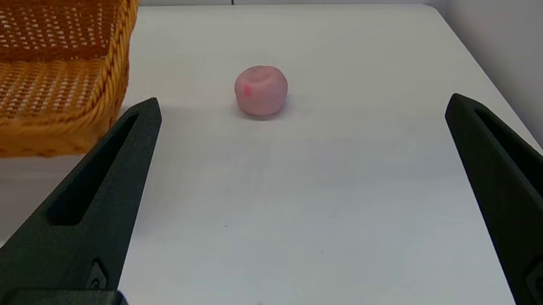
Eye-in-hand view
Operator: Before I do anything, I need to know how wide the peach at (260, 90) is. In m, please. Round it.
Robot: 0.06m.
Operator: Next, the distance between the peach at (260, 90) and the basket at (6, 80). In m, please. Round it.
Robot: 0.28m.
